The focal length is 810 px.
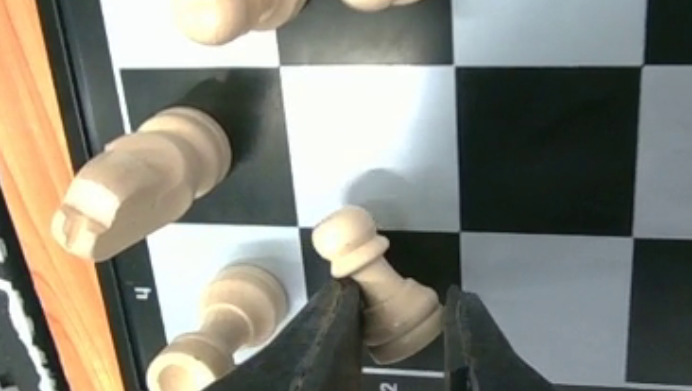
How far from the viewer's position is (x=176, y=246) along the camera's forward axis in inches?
6.66

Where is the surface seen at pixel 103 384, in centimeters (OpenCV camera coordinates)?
(-6.0, 4.8, 21.1)

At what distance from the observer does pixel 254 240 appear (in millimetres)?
164

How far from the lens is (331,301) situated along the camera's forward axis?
132mm

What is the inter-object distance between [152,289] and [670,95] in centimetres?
11.0

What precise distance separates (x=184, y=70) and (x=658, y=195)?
89mm

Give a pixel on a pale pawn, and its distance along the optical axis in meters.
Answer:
[369, 255], 0.140 meters

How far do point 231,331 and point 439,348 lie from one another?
57 mm

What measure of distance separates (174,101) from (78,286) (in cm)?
6.7

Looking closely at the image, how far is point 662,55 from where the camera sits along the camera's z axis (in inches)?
5.08

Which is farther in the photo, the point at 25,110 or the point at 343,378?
the point at 25,110

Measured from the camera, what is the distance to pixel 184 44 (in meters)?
0.15

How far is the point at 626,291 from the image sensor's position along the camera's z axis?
0.480 feet

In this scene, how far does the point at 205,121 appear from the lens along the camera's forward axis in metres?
0.15

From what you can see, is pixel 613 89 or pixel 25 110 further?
pixel 25 110

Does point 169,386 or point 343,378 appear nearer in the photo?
point 343,378

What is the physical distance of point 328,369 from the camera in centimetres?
10.1

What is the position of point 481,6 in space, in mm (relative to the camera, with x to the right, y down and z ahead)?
(23, -31, 134)
